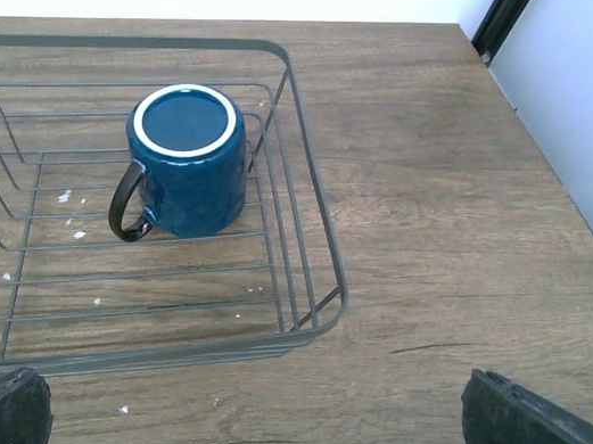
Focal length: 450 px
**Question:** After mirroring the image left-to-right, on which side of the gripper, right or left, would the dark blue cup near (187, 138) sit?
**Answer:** right

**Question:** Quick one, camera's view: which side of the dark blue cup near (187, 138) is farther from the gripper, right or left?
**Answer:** left

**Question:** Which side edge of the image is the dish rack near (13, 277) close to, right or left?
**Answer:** left

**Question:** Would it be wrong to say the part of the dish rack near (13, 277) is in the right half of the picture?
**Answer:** yes

